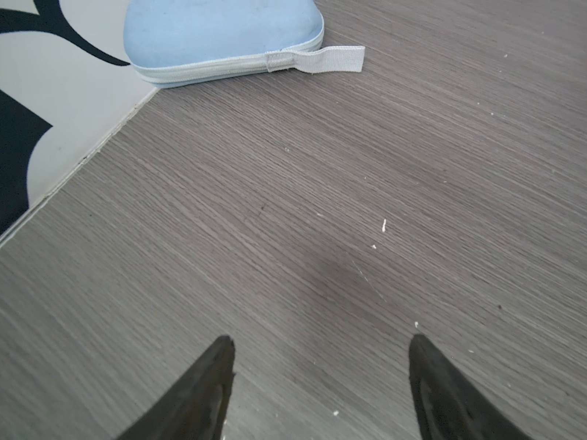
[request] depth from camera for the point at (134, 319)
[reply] From the viewpoint of this photo, the point at (134, 319) is 18.1 cm away.
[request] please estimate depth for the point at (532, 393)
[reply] From where the picture was taken, the point at (532, 393) is about 14.3 cm away.
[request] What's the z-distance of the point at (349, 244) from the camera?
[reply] The estimated depth of the point at (349, 244) from the camera is 18.3 cm.
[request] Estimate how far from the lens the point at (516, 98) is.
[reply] The point at (516, 98) has a depth from the camera of 21.4 cm.
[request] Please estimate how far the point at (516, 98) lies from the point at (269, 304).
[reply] The distance separating the point at (516, 98) and the point at (269, 304) is roughly 28.2 cm.
